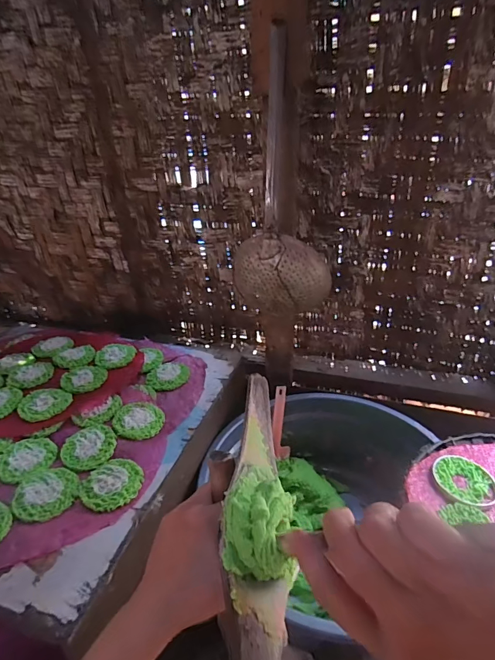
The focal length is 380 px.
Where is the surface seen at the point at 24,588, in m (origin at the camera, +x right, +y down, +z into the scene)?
(-0.237, 0.276, 0.402)

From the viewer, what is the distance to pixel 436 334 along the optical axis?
0.851 m

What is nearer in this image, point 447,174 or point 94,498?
point 94,498

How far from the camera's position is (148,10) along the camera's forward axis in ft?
2.316

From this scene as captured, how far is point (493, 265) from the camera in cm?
74.3

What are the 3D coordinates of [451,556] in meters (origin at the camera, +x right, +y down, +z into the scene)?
(0.094, 0.104, 0.173)

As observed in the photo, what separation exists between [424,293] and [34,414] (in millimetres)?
783

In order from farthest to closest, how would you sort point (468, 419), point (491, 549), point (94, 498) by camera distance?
point (468, 419) → point (94, 498) → point (491, 549)

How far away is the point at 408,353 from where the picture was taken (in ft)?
2.920

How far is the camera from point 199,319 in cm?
103.5

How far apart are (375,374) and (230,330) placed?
38.6 cm

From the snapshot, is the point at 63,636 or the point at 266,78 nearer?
the point at 63,636

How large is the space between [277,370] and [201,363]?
188 millimetres

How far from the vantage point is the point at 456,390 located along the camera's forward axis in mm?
815

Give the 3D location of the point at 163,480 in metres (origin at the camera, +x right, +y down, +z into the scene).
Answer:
(-0.116, 0.209, 0.525)

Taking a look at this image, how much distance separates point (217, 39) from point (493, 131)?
0.506 metres

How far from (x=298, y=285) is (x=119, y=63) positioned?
1.849 ft

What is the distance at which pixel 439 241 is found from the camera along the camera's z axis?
763mm

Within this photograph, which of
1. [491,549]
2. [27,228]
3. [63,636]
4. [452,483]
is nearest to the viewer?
[491,549]

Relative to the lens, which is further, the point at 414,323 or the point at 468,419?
the point at 414,323

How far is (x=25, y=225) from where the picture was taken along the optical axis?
1.028 meters

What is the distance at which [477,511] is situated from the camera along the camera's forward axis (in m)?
0.517

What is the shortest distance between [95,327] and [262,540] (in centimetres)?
103.2
